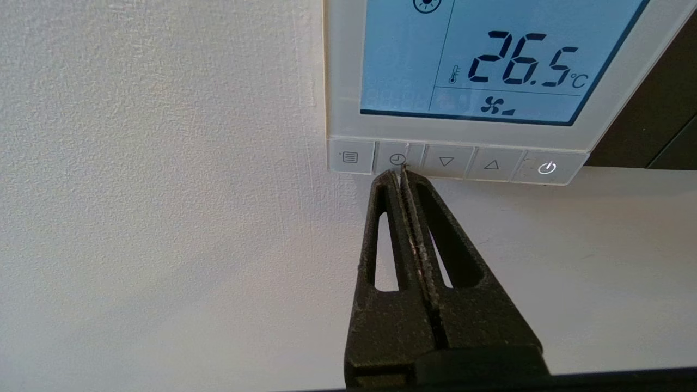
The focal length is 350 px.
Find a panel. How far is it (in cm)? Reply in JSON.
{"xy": [343, 71], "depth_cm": 9.6}
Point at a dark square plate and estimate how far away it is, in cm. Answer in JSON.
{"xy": [648, 126], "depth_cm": 11.2}
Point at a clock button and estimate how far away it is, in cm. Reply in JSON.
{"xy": [397, 158], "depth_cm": 11.7}
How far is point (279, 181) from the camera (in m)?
0.152
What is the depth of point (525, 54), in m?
0.092
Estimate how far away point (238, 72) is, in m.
0.115
